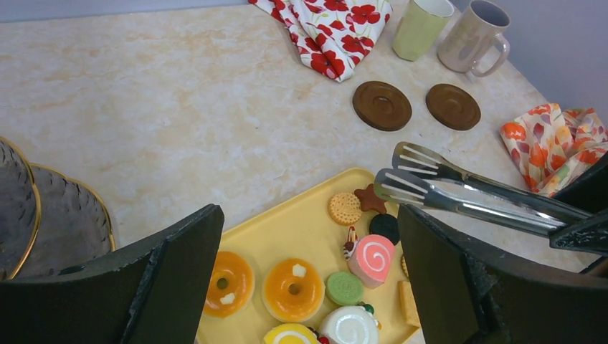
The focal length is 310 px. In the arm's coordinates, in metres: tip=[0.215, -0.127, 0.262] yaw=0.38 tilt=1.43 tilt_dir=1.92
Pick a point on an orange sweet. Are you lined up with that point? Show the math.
Orange sweet: pixel (233, 279)
Where the gripper would land if lowered straight down: (269, 297)
Offset right in the image: about -0.040 m
Offset up in the image: about 0.015 m
Image right, in the arm's axes = (cos(yaw), sin(yaw)) = (cos(0.38), sin(0.38)) = (0.929, 0.371)
Image up, in the arm's axes = (-sin(yaw), cos(yaw)) = (-0.371, 0.929)
Move = offset right * image right + offset up * image up = -0.040 * (0.929, 0.371) + 0.015 * (-0.371, 0.929) = (-0.043, -0.001) m
New position = tip + move = (0.215, -0.127) + (-0.043, -0.001) = (0.172, -0.128) m
Distance to move = sqrt((-0.043)^2 + (-0.001)^2) = 0.043 m
Lined up (within 0.02 m)? 0.043 >= 0.02, so no
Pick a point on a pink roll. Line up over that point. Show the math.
Pink roll: pixel (370, 261)
Where the gripper would land if lowered straight down: (269, 297)
Offset right in the image: about 0.118 m
Offset up in the image: about 0.043 m
Image right, in the arm's axes = (cos(yaw), sin(yaw)) = (cos(0.38), sin(0.38)) = (0.929, 0.371)
Image up, in the arm's axes = (-sin(yaw), cos(yaw)) = (-0.371, 0.929)
Move = offset right * image right + offset up * image up = 0.118 * (0.929, 0.371) + 0.043 * (-0.371, 0.929) = (0.094, 0.084) m
New position = tip + move = (0.215, -0.127) + (0.094, 0.084) = (0.309, -0.043) m
Distance to move = sqrt(0.094^2 + 0.084^2) = 0.126 m
Lined up already (within 0.02 m)? 0.126 >= 0.02, so no
